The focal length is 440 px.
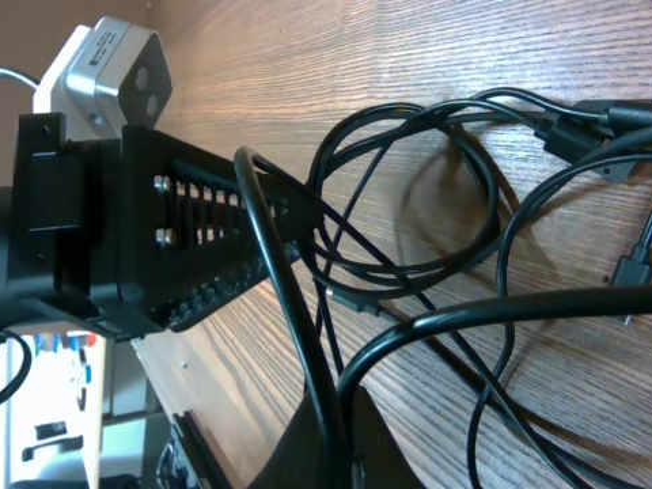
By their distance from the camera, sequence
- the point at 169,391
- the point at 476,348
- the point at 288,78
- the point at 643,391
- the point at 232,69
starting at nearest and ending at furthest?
the point at 643,391 < the point at 476,348 < the point at 288,78 < the point at 232,69 < the point at 169,391

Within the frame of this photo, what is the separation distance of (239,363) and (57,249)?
30.8 centimetres

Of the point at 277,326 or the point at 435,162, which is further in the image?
the point at 277,326

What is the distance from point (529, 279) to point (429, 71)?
0.388 feet

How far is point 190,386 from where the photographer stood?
1.773 ft

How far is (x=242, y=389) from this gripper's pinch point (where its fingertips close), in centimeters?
34.4

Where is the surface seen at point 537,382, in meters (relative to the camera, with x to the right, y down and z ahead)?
(0.085, 0.056, 0.174)

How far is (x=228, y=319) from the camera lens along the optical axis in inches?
17.38

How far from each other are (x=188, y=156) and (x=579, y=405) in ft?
0.56

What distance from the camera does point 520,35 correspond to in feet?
0.60

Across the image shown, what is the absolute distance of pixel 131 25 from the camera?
198mm

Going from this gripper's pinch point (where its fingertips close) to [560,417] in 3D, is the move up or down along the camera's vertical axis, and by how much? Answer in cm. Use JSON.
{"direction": "down", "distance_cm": 3.2}

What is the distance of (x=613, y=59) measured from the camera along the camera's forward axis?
15.3cm

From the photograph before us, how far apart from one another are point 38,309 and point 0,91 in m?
0.72

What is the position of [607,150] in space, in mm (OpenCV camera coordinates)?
(93, -31, 141)

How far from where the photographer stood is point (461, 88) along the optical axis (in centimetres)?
20.9

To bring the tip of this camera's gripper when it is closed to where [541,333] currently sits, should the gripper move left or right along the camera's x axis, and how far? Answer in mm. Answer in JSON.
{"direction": "right", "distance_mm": 84}

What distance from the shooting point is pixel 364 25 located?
10.66 inches

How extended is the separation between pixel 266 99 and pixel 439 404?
0.28 metres

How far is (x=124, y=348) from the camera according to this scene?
2.19m

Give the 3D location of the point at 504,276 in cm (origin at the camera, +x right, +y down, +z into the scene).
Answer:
(7.2, 1.3, 17.5)

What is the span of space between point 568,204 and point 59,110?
0.21 m

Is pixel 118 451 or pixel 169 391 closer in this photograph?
pixel 169 391

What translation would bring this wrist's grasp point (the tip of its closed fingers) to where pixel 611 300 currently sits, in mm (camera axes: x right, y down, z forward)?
(39, -26, -32)

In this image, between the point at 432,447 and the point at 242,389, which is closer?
the point at 432,447

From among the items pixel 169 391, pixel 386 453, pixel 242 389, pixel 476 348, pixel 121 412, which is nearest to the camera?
pixel 386 453

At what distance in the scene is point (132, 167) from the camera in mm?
149
